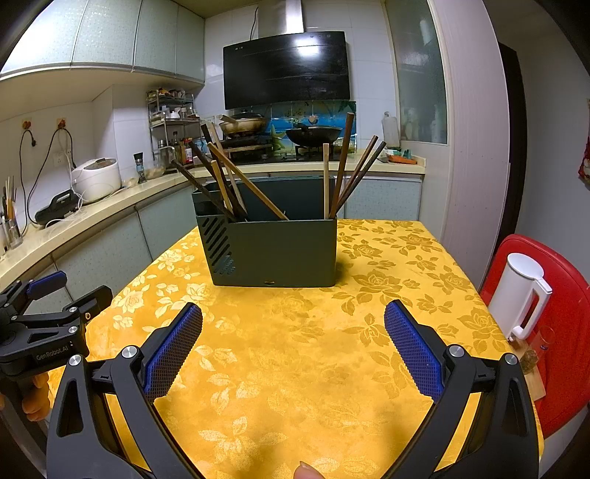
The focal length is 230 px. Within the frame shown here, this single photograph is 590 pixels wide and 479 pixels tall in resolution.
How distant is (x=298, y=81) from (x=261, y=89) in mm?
250

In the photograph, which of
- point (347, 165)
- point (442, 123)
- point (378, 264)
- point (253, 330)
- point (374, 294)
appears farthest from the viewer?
point (347, 165)

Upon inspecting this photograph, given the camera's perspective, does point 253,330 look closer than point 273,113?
Yes

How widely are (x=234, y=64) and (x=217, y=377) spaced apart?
1701 mm

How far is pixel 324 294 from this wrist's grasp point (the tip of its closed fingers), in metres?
0.22

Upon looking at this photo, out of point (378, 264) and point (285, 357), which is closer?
point (285, 357)

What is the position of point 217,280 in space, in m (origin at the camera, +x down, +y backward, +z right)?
(0.067, -0.370, -0.128)

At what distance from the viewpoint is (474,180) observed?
631mm

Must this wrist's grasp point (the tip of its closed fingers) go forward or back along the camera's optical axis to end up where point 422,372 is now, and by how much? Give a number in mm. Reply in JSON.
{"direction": "back", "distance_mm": 69}

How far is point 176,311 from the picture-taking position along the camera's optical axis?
0.31 meters

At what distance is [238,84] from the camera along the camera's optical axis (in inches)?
48.68

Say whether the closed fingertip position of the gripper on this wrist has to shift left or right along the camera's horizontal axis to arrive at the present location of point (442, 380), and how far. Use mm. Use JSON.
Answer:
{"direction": "right", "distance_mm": 45}

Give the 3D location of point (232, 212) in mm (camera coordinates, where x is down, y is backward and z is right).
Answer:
(-42, -315, -86)

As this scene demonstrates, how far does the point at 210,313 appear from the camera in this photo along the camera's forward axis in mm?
309

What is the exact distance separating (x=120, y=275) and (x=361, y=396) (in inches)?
34.76

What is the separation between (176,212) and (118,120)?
28.03 inches

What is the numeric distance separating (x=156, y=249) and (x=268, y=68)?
1.28 m

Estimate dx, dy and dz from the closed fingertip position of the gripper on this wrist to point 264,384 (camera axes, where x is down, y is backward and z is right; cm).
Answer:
(11.4, -7.5, -3.1)

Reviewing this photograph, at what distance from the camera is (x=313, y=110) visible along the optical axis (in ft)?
4.48

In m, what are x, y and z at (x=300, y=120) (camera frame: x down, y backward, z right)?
(-0.840, -1.413, 0.051)

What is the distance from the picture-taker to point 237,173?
0.27 m

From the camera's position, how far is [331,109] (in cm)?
134.1

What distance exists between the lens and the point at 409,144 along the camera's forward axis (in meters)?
1.11

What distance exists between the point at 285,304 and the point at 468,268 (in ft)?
3.00

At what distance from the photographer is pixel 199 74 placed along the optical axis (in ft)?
4.18

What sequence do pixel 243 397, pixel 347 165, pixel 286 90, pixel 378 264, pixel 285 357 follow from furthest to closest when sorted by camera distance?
pixel 286 90 → pixel 347 165 → pixel 378 264 → pixel 285 357 → pixel 243 397
